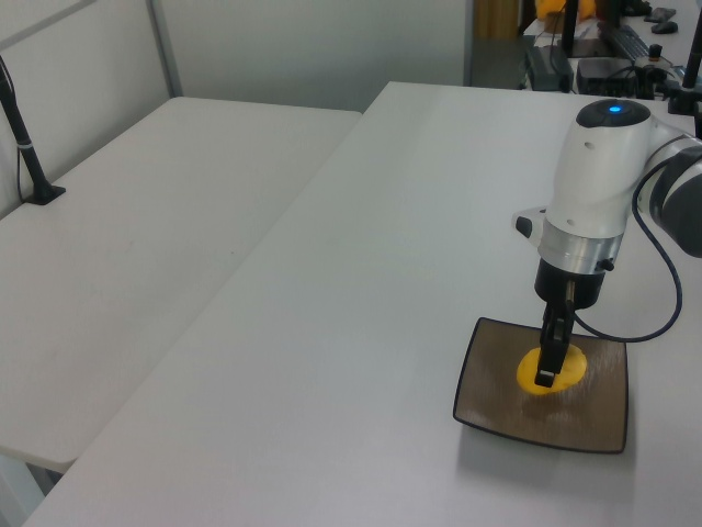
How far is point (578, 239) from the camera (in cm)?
72.8
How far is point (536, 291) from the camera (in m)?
0.81
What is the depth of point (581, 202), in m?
0.71
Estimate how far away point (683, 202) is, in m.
0.66
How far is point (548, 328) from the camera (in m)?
0.81
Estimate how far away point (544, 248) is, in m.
0.77
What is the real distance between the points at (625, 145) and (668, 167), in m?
0.06
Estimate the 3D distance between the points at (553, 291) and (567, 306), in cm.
2.4
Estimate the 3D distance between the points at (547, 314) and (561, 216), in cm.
14.2
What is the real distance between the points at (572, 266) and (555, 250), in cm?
2.5
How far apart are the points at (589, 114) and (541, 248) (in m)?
0.16
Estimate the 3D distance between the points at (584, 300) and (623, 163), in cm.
17.5
